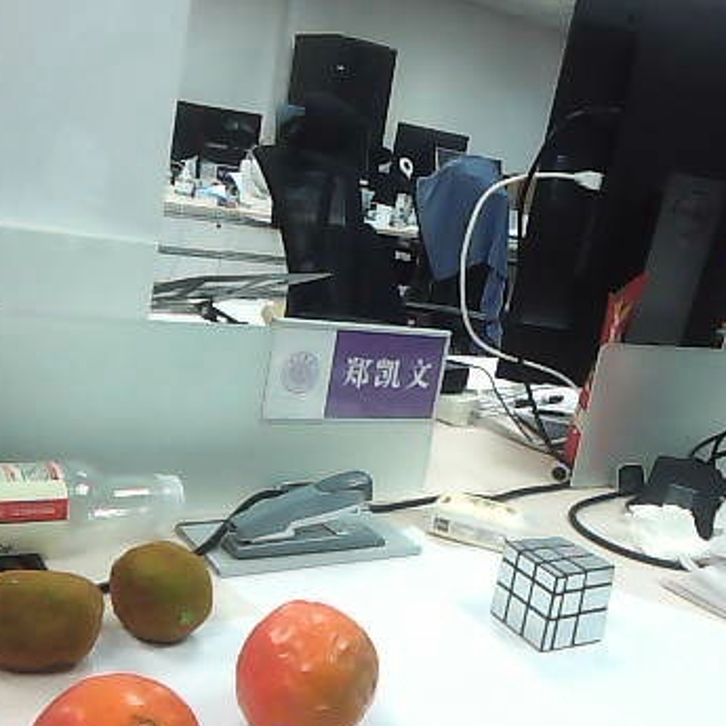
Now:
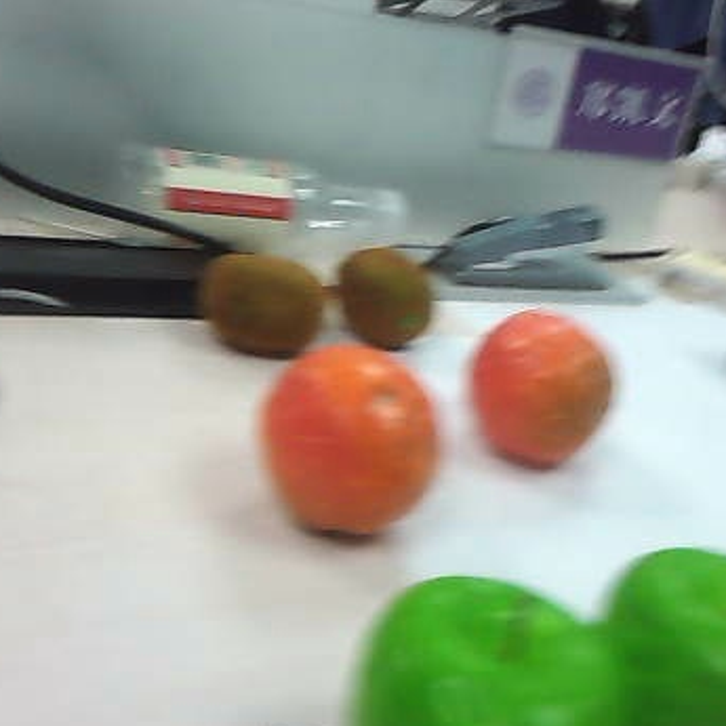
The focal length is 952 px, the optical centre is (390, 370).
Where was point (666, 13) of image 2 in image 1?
[439, 247]
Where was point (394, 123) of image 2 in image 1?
[170, 411]
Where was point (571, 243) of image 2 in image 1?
[346, 505]
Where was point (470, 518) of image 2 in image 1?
out of view
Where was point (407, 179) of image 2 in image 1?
[187, 461]
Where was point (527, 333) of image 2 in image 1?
[290, 626]
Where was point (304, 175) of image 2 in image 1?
[82, 472]
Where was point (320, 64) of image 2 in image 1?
[94, 367]
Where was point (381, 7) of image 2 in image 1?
[156, 298]
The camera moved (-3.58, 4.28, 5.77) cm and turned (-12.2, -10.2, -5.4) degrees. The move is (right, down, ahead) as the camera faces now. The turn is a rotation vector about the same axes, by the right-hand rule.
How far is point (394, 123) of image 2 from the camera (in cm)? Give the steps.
Match in image 1: (170, 411)
Lens distortion: small
With the camera's turn undone = (170, 411) rotated by (12.2, 10.2, 5.4) degrees = (348, 195)
Parallax in y = 195 - 123 = 72 px
Pixels from centre = 195 - 370 = -175 px
Depth = (focal length * move down - pixels from centre * move ahead) / parallax = (952 * 4.28 - (-175) * 5.77) / 72 = (4074.56 - (-1009.75)) / 72 = 5084.31 / 72 = 70.6 cm
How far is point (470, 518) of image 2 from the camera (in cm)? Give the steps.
Match in image 1: out of view, so can't triangulate
Estimated depth ~ 42.9 cm
